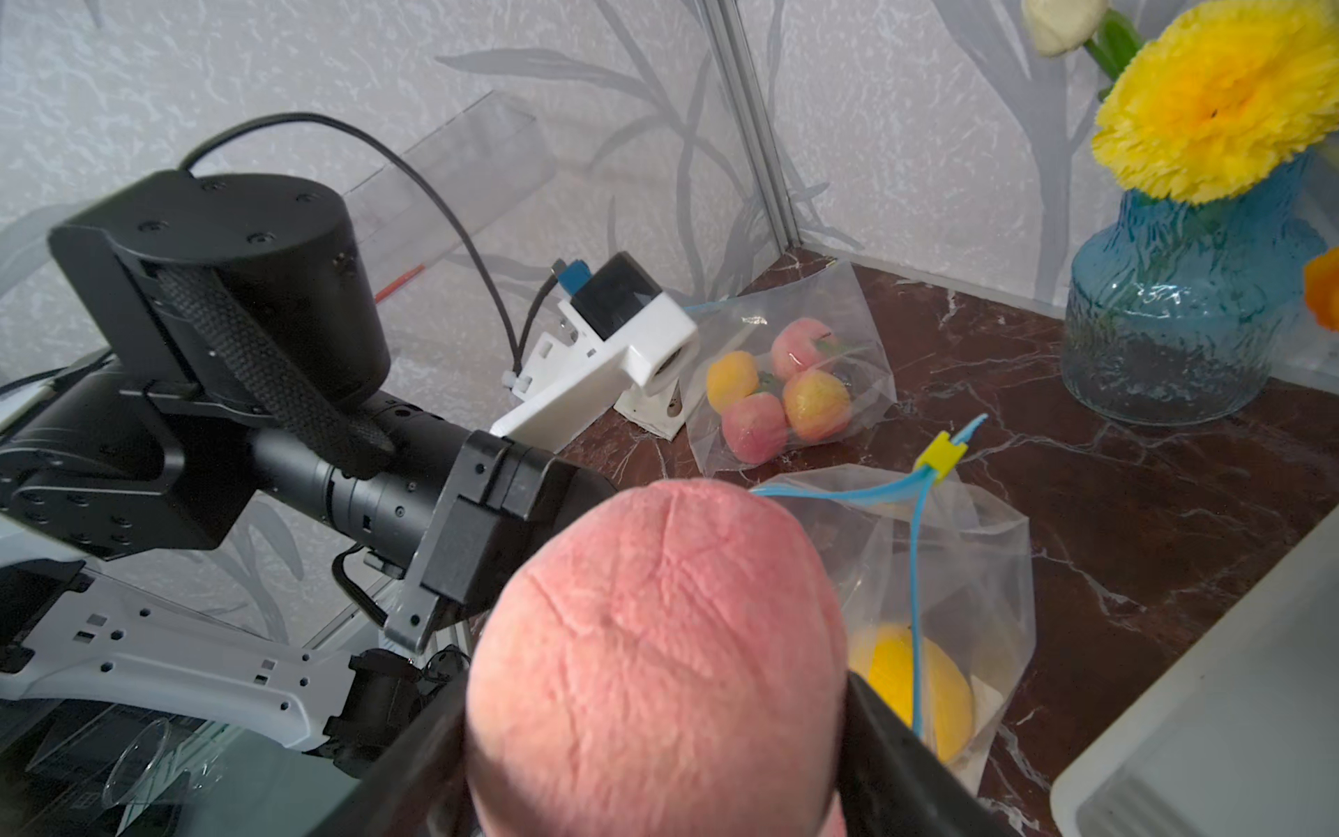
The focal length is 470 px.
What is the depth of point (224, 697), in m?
0.347
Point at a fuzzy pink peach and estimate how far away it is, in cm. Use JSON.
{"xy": [657, 675], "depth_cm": 6.8}
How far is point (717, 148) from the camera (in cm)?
70.4
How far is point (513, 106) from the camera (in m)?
0.566
